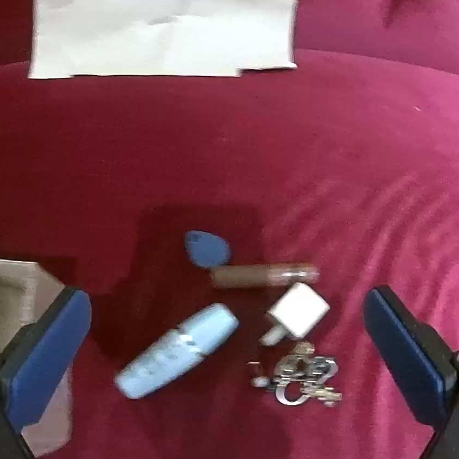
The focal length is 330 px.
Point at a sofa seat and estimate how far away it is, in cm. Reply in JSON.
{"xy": [368, 170], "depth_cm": 29.1}
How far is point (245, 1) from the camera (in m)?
0.340
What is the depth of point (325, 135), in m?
0.308
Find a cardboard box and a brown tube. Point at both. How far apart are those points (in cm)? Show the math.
Cardboard box: at (17, 289), depth ≈ 21.3 cm
Brown tube: at (257, 274), depth ≈ 22.6 cm
Offset across the image ≈ 18.5 cm
Depth offset = 22.6 − 21.3 = 1.3 cm
Distance = √(offset across the image² + depth offset²) = √(18.5² + 1.3²) = 18.5 cm
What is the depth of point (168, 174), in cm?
27.7
